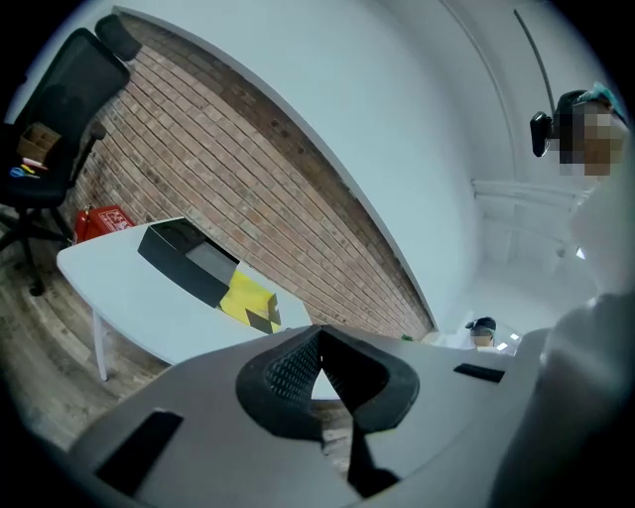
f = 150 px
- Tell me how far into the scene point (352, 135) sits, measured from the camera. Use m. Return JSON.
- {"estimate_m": 0.581}
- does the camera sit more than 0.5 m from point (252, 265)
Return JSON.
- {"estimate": true}
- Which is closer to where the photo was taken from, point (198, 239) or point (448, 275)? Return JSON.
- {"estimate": "point (198, 239)"}
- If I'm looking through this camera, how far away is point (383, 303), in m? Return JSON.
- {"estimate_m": 1.209}
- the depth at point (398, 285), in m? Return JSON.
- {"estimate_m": 1.215}
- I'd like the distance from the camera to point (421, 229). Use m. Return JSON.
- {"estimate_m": 0.925}
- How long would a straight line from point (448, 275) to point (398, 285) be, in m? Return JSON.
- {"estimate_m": 0.748}
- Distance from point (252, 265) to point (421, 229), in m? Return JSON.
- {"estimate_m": 1.101}
